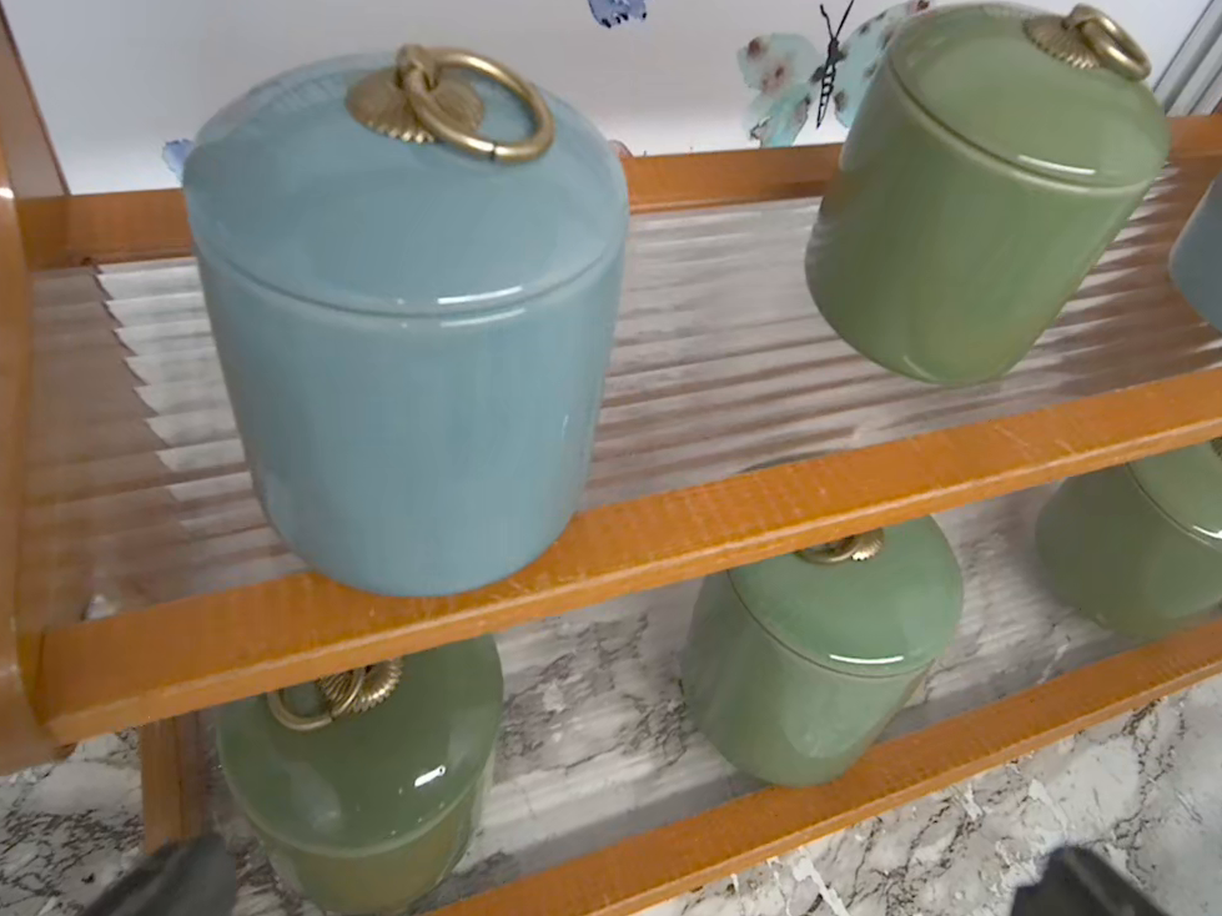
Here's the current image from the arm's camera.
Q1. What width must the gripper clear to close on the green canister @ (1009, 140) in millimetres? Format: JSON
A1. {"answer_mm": 70}

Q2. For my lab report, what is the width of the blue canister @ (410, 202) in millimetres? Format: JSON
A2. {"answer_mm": 67}

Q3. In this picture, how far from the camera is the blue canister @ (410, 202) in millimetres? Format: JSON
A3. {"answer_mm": 127}

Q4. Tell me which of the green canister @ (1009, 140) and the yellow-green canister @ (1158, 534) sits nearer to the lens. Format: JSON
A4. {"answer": "green canister"}

